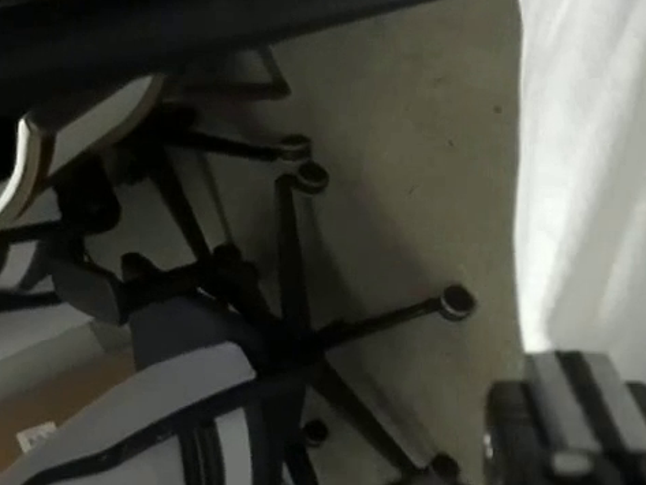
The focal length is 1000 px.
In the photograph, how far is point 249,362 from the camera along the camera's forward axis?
1612mm

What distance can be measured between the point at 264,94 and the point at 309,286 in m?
0.69

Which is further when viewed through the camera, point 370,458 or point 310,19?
point 370,458

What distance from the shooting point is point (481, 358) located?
7.107 ft

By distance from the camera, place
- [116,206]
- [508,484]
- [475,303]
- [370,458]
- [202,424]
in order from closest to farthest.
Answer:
[508,484], [202,424], [116,206], [475,303], [370,458]

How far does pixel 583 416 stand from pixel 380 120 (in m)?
2.00

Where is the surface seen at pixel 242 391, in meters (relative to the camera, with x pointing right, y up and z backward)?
(-0.125, -0.234, -1.563)

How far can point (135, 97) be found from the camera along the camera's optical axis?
4.364 ft

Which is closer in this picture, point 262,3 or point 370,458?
point 262,3

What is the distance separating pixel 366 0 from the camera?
0.35 m

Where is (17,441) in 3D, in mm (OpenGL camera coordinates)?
(-682, -449, -2257)

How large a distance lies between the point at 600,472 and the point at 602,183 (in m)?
0.08

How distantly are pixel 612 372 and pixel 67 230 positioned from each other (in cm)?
165.1

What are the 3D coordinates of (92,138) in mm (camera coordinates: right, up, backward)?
(-298, 133, -1331)

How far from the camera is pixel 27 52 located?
0.28 meters

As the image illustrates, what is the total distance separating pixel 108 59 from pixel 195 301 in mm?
1422

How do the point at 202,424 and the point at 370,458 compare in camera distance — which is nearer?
the point at 202,424

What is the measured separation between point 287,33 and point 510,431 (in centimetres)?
21.7

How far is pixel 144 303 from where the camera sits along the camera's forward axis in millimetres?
1665

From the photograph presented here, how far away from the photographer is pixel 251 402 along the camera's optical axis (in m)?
1.57

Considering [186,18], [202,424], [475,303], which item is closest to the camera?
[186,18]

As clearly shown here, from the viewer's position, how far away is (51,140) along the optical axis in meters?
1.20

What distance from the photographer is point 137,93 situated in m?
1.33
